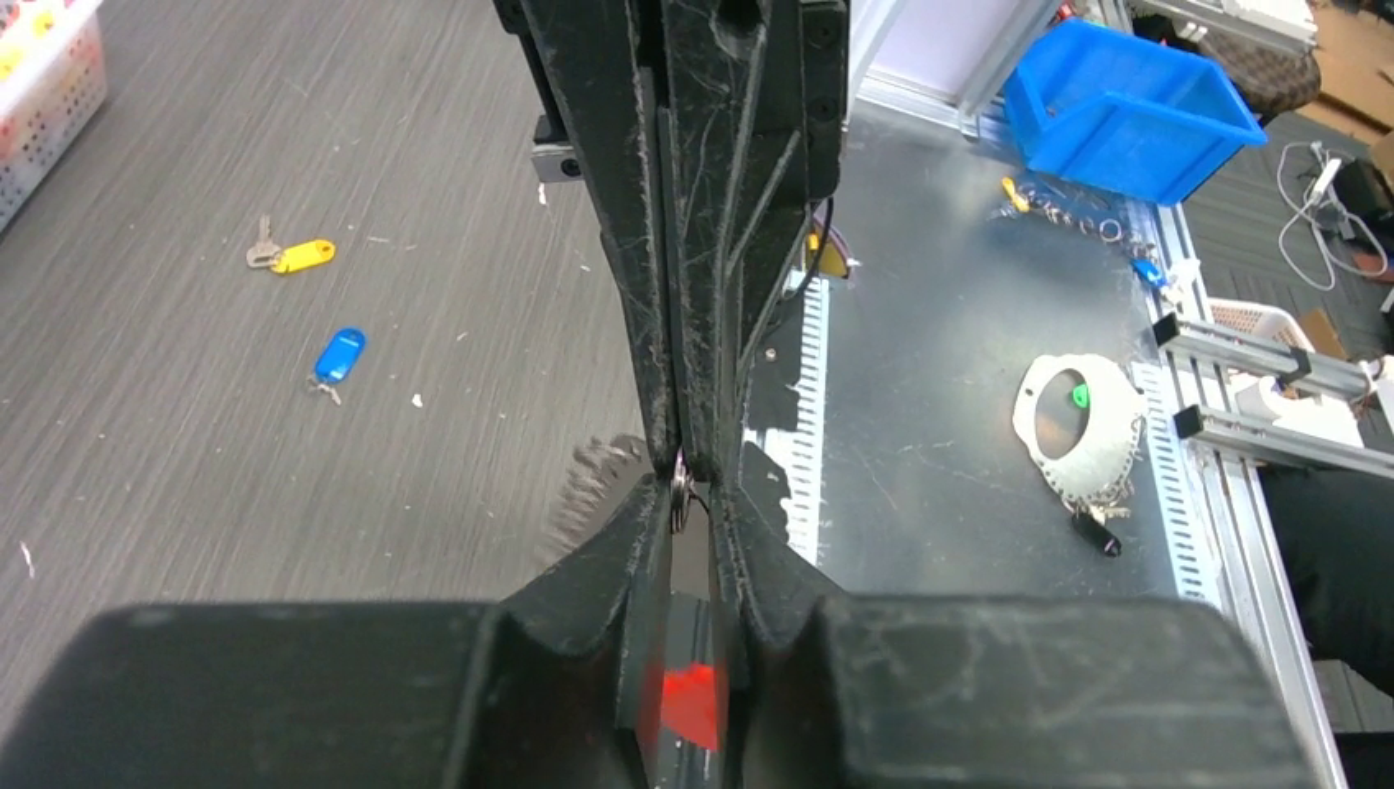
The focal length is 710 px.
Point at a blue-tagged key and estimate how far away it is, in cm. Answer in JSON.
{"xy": [346, 346], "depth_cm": 53.1}
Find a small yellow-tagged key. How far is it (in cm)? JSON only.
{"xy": [311, 253], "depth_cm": 55.9}
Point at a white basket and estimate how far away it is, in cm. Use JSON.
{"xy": [55, 83], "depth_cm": 49.4}
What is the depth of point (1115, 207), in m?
0.847
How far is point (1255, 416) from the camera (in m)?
0.706
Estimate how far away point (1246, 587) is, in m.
0.640
